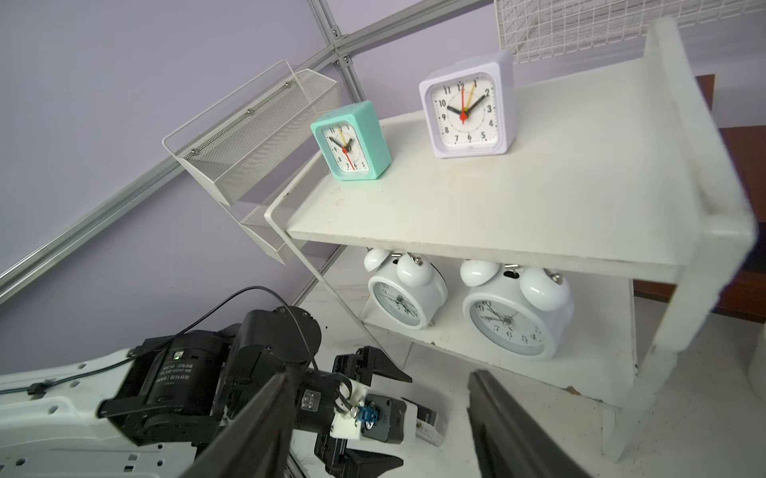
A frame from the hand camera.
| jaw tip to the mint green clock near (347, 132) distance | 0.208 metres |
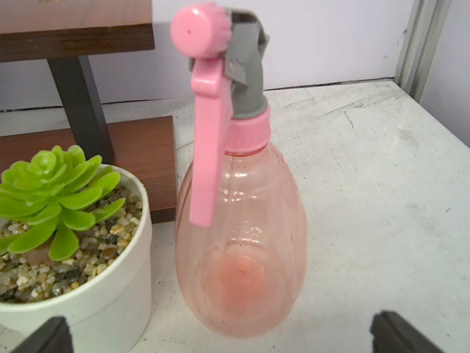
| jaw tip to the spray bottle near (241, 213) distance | 0.065 metres |
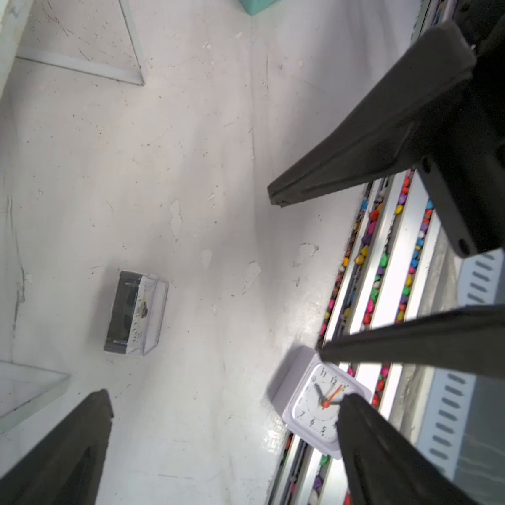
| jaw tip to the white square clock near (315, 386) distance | 0.181 metres |
